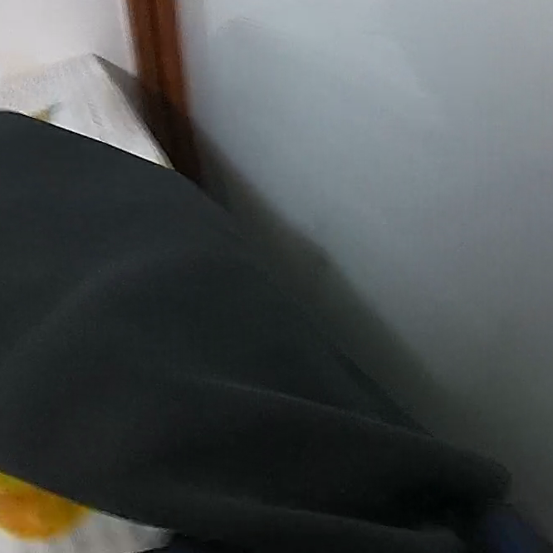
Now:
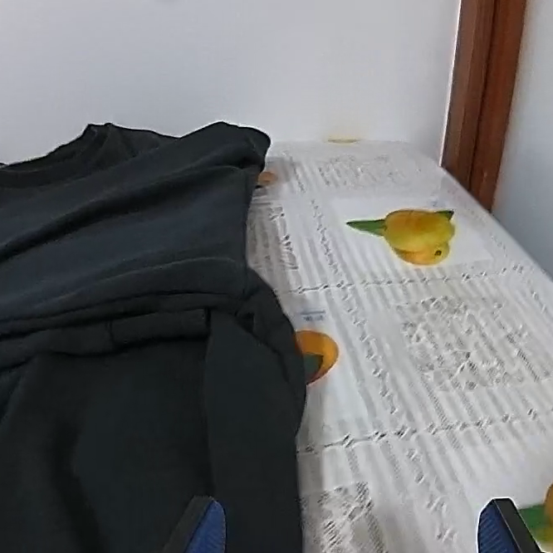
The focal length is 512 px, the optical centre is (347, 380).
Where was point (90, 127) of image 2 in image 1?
out of view
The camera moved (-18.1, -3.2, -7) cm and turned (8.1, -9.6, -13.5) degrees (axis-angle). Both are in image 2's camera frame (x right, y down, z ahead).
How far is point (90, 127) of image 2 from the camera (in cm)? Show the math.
Match in image 1: out of view, so can't triangulate
Depth by eye ≈ 44.8 cm
